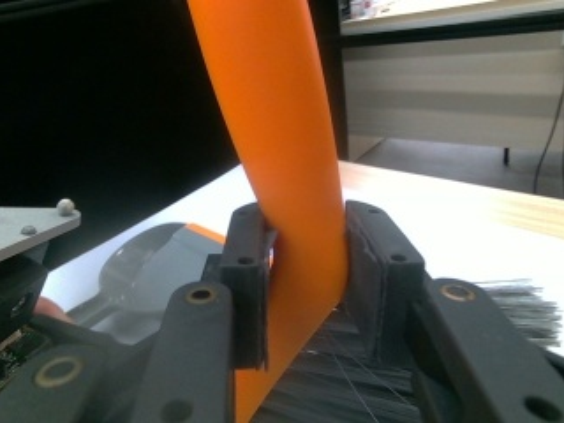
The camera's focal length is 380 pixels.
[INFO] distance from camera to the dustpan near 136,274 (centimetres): 42.6
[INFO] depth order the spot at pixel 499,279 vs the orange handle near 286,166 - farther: spot at pixel 499,279
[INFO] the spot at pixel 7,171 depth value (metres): 0.692
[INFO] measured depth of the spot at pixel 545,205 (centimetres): 41.8
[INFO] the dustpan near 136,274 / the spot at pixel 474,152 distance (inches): 61.2
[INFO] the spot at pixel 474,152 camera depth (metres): 1.605
